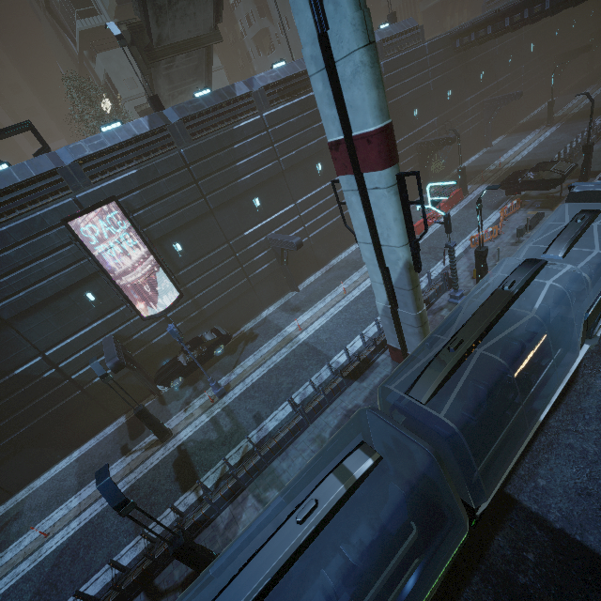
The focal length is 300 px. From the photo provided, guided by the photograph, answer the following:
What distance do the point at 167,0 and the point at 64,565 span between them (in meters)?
27.8

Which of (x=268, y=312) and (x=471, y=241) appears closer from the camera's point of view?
(x=471, y=241)

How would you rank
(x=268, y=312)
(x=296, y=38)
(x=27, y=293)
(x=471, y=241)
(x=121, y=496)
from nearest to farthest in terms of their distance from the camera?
1. (x=121, y=496)
2. (x=27, y=293)
3. (x=471, y=241)
4. (x=268, y=312)
5. (x=296, y=38)

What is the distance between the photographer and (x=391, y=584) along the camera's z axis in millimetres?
7062

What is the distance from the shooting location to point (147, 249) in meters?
17.2

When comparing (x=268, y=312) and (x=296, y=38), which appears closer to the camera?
(x=268, y=312)

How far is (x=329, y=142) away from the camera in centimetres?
955

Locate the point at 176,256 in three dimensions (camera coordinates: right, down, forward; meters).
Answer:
(-7.76, -2.72, 18.73)

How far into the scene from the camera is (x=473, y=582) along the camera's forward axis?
8.62 meters

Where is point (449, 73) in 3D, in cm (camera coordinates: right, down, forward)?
(1416, -2157, 2858)

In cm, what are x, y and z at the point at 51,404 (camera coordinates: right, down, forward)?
(-1383, 576, 1667)

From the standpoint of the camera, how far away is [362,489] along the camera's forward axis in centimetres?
755

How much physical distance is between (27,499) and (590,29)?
79.9 meters

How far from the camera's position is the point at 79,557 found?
1245 centimetres

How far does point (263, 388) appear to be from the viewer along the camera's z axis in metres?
16.5

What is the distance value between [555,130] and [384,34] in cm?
2167

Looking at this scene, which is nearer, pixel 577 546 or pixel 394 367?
pixel 577 546

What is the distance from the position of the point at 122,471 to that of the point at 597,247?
22.2 meters

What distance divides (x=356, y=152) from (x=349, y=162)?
46 cm

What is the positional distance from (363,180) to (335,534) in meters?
9.67

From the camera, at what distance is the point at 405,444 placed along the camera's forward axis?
7113mm

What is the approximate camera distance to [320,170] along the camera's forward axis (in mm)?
23141

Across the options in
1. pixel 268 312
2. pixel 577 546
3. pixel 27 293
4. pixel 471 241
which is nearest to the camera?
pixel 577 546
